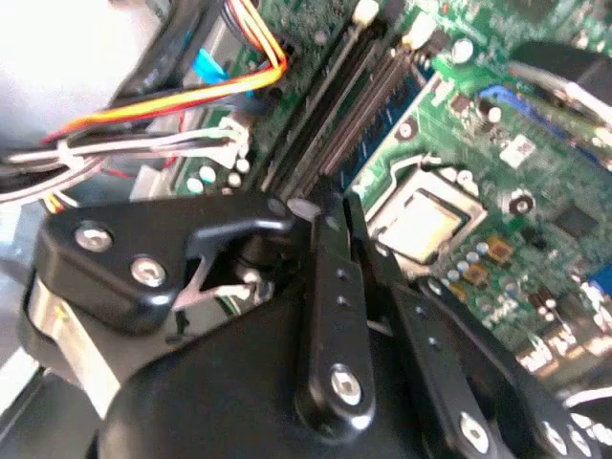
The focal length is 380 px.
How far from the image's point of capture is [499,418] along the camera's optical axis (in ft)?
0.282

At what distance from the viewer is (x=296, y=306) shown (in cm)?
9.0

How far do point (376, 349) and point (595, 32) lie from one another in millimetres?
159

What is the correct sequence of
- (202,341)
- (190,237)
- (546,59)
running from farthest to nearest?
1. (546,59)
2. (190,237)
3. (202,341)

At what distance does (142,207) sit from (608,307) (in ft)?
0.806

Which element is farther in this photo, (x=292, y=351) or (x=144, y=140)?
(x=144, y=140)

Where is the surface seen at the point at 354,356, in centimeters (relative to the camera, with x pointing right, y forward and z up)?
(1.0, 7.3, -2.5)

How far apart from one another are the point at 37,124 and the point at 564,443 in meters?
0.253

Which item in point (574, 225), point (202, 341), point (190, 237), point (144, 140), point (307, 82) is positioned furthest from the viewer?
point (574, 225)

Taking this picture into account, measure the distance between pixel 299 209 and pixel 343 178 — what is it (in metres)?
0.055

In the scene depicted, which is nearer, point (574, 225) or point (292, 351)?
point (292, 351)

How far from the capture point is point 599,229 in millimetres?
199

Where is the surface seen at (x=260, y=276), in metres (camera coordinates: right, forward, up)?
(-0.014, 0.120, -0.016)

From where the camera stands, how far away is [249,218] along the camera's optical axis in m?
0.109

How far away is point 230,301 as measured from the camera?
9.25 inches

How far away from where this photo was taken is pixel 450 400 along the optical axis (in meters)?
0.071

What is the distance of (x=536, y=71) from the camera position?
0.114 m

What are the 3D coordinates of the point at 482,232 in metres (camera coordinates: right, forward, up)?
(0.095, 0.203, -0.003)

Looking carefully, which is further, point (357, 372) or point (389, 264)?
point (389, 264)

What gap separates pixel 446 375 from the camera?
0.254 feet

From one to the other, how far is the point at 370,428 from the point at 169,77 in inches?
4.57

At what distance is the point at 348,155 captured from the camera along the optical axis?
0.589ft
